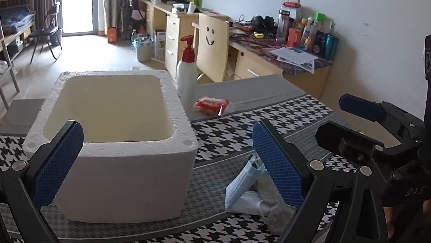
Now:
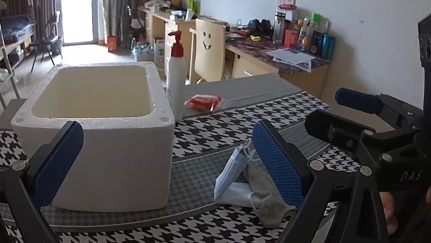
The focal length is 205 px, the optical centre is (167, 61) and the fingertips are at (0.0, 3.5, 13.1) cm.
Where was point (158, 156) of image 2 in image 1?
[180, 175]
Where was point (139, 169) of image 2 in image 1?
[159, 187]
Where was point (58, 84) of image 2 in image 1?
[67, 95]
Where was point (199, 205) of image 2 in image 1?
[211, 214]
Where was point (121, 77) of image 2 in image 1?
[134, 89]
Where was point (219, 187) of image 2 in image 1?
[231, 197]
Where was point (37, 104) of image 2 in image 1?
[48, 122]
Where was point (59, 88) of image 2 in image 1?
[68, 99]
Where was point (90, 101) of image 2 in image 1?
[100, 111]
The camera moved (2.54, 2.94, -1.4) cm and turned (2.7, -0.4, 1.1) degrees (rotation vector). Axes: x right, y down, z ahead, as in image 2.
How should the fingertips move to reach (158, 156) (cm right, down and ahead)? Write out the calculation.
Same point in image 1: (180, 175)
Lens distortion: too large to triangulate
Depth by eye ≈ 19.7 cm
Right of the camera ≈ -0.8 cm
Down from the camera ≈ 9.8 cm
From the fingertips = (right, down, depth) - fingertips = (-0.8, 9.8, 19.7) - (0.0, 3.5, 13.1) = (-0.8, 6.3, 6.6) cm
Between the fingers? no
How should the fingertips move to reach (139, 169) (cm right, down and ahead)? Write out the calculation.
Same point in image 1: (159, 187)
Lens distortion: too large to triangulate
Depth by eye ≈ 20.0 cm
Right of the camera ≈ -2.9 cm
Down from the camera ≈ 11.6 cm
From the fingertips = (right, down, depth) - fingertips = (-2.9, 11.6, 20.0) - (0.0, 3.5, 13.1) = (-2.9, 8.1, 6.9) cm
Between the fingers? no
